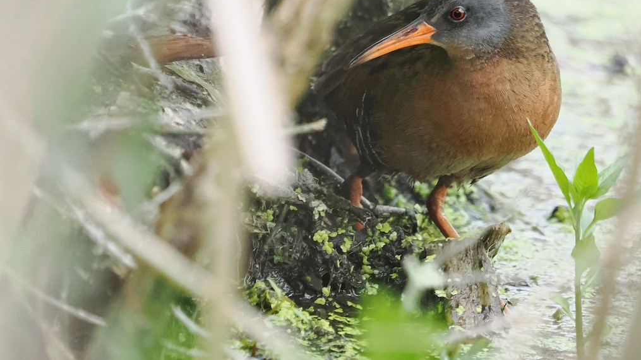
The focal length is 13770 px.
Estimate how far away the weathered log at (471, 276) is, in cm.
554.0
